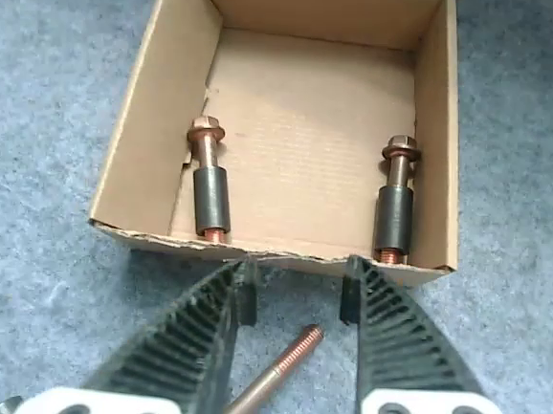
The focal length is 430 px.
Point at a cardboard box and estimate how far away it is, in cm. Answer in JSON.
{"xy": [313, 67], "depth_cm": 27.0}
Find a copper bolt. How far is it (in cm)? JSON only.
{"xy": [268, 381], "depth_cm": 19.3}
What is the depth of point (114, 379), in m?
0.079
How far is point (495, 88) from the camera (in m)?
0.271
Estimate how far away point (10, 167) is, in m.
0.242
